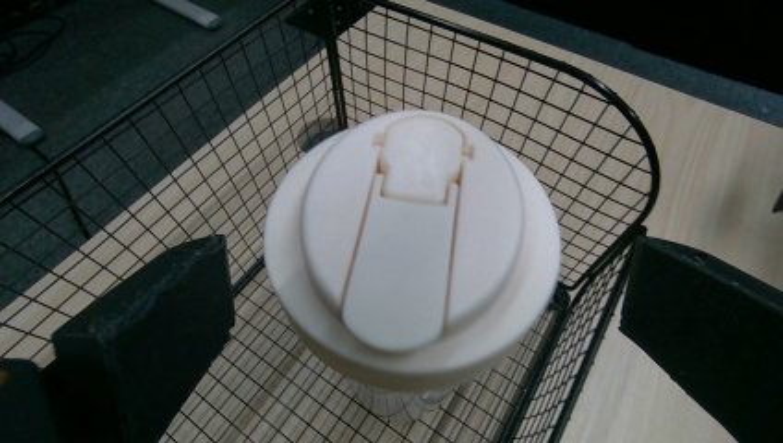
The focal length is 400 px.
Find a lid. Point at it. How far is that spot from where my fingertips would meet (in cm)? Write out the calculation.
Where the fingertips would meet: pixel (425, 248), depth ≈ 11.4 cm
Lid: pixel (412, 235), depth ≈ 9.7 cm
Ahead = object depth − fingertip depth = 9.7 − 11.4 = -1.7 cm
Right of the fingertips ≈ -0.4 cm
Down from the fingertips ≈ -0.4 cm
Total distance = √(ahead² + right² + down²) = √((-1.7)² + (-0.4)² + (-0.4)²) = 1.8 cm
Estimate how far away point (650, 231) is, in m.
0.32
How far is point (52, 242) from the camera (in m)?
1.08
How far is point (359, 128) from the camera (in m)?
0.12
